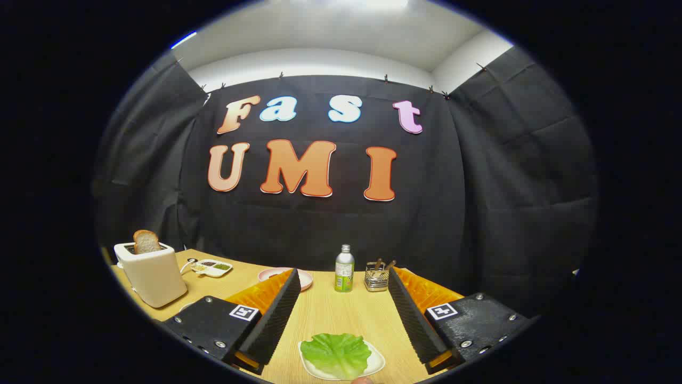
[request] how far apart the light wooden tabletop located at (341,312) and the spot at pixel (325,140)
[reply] It's about 85.6cm.
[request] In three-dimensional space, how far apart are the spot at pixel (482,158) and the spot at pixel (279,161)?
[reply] 109.7cm
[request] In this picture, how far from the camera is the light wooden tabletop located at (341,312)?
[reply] It's roughly 39.5cm from the lens.
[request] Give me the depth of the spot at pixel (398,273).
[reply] The spot at pixel (398,273) sits about 12.9cm away.
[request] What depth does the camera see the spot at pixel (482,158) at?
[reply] Maybe 71.5cm.
